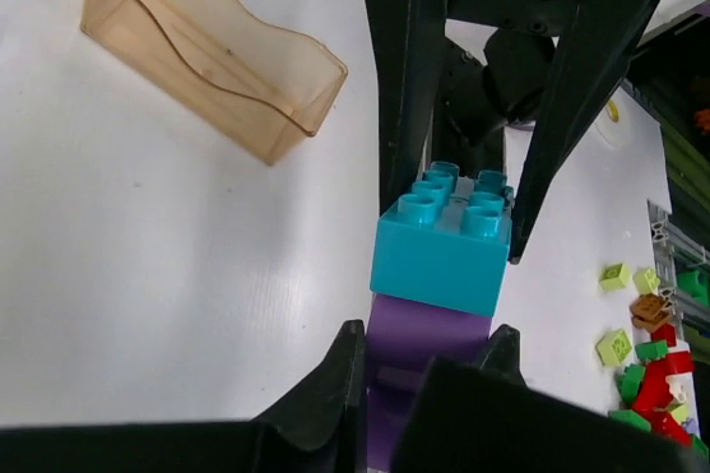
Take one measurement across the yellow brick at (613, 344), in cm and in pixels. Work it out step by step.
Real size ≈ 4.4 cm
Opposite edges: (607, 333), (622, 362)
Apparent size = √((622 - 607)² + (362 - 333)²) = 33 px
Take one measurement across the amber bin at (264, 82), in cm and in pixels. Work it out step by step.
Real size ≈ 8.8 cm
Opposite edges: (173, 95), (239, 2)
Apparent size = √((239 - 173)² + (95 - 2)²) = 114 px
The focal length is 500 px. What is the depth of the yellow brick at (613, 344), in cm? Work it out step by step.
Depth = focal length × real size / apparent size = 500 × 4.4 / 33 = 66.7 cm
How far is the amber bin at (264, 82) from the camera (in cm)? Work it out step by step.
Depth = focal length × real size / apparent size = 500 × 8.8 / 114 = 38.6 cm
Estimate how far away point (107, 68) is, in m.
0.335
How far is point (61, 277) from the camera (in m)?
0.290
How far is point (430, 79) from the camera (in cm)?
15.4
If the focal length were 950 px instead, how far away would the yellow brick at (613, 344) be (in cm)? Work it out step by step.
Depth = focal length × real size / apparent size = 950 × 4.4 / 33 = 126.7 cm
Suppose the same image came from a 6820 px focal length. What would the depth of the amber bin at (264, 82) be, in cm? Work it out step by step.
Depth = focal length × real size / apparent size = 6820 × 8.8 / 114 = 526.5 cm
